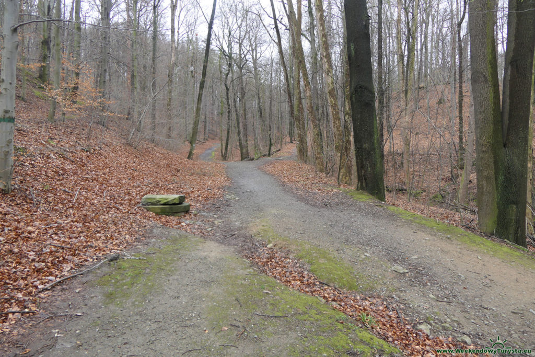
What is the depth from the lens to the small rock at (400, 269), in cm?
490.2
